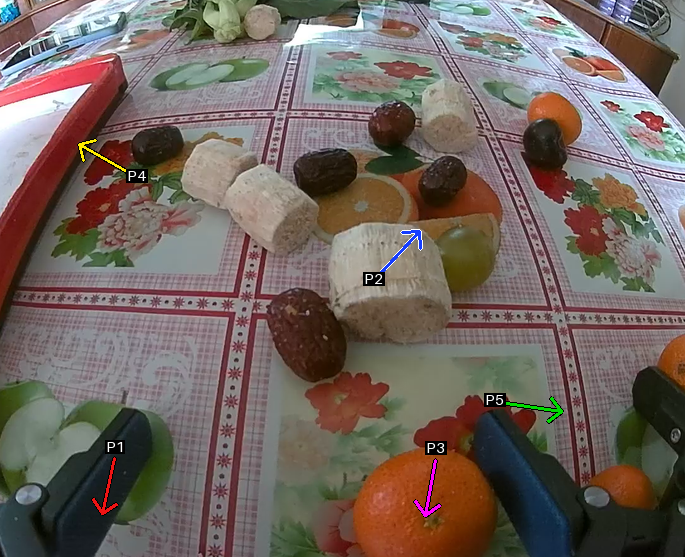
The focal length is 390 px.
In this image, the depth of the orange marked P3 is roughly 8 cm.
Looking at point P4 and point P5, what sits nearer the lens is point P5.
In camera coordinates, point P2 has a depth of 11 cm.
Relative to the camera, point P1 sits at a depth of 7 cm.
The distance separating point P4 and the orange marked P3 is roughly 23 cm.
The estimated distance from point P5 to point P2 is 8 cm.
